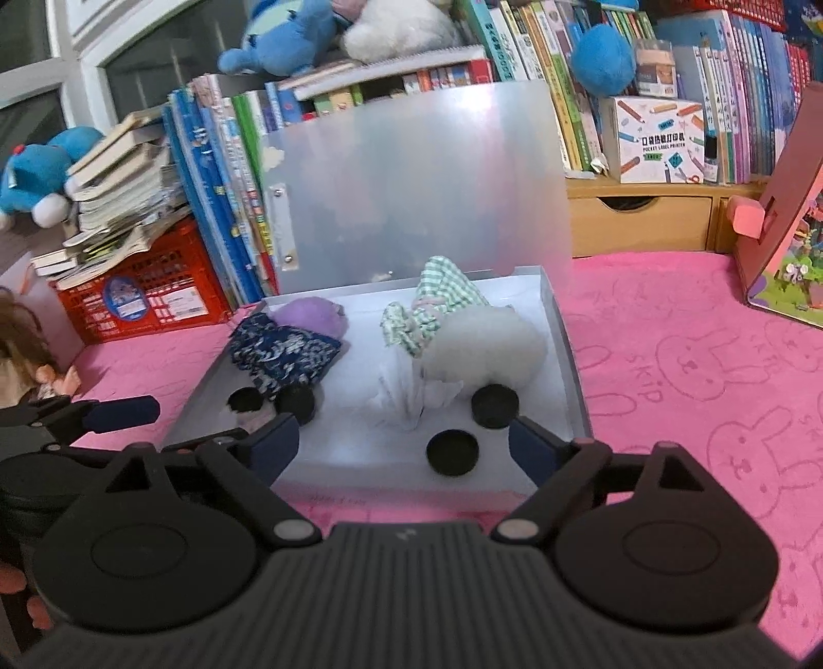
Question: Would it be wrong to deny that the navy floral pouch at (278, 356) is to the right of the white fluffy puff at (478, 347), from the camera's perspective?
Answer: No.

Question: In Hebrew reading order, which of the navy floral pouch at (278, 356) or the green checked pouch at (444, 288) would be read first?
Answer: The green checked pouch.

